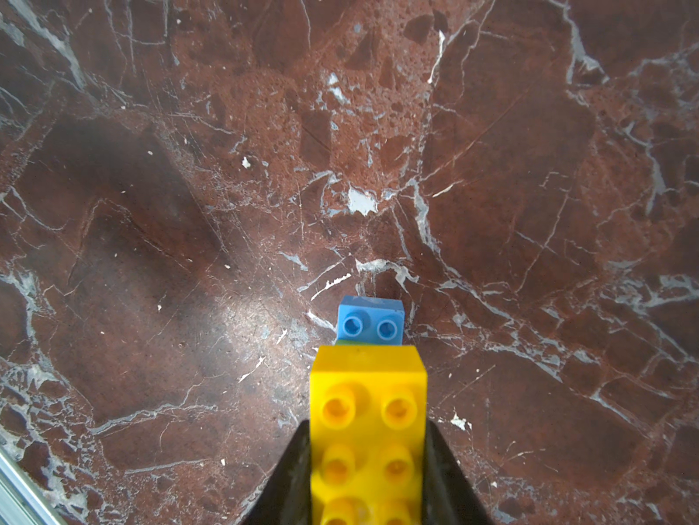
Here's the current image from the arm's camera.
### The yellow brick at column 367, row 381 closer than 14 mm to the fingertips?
no

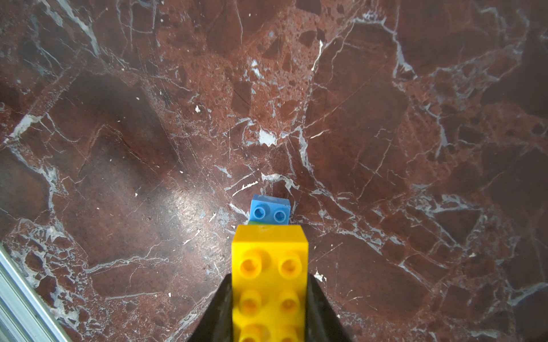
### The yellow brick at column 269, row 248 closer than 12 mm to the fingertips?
no

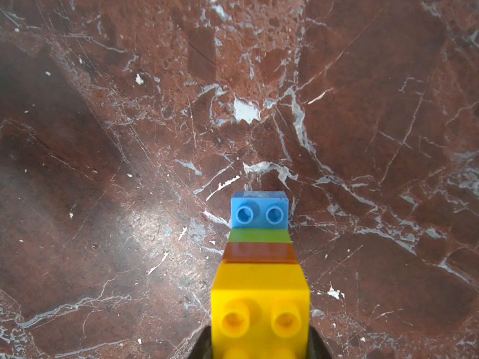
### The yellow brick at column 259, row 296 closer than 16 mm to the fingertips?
no

